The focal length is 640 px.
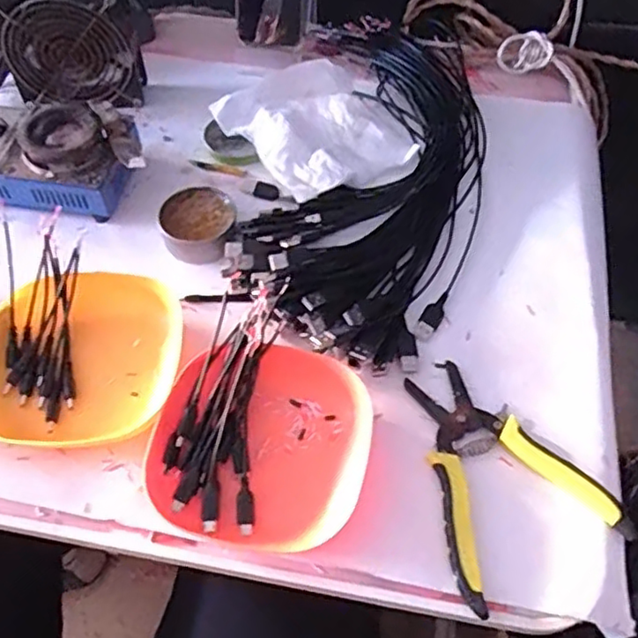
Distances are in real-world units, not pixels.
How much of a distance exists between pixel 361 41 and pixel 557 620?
0.58 m

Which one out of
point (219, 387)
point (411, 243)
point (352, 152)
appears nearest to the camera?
point (219, 387)

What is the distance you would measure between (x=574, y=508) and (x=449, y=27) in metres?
0.52

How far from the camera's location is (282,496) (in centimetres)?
42.4

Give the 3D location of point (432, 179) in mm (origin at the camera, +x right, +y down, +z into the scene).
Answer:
(101, -125, 573)

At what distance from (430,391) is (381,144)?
0.27 metres

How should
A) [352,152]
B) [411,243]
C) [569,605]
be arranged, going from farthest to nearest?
[352,152] > [411,243] > [569,605]

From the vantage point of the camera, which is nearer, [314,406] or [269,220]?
[314,406]

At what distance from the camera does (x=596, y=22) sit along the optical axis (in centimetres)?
65.7

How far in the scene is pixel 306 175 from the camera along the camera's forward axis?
56.2 centimetres

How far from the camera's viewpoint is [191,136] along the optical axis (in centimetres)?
63.0

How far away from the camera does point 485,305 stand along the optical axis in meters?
0.51

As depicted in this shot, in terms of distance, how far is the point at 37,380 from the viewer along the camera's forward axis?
1.517 ft

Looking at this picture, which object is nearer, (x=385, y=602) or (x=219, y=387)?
(x=385, y=602)

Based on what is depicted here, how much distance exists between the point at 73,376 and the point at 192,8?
49.7 cm

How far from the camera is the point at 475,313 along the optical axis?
0.51 metres

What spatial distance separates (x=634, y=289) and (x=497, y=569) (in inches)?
28.28

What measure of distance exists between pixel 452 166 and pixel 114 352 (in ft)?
1.10

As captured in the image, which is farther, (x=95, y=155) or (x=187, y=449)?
(x=95, y=155)

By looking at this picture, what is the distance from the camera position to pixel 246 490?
1.380 feet

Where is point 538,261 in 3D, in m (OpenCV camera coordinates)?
(0.185, -0.048, 0.539)

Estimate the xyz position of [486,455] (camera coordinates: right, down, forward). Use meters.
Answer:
(0.115, 0.093, 0.438)

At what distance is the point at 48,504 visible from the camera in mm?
421
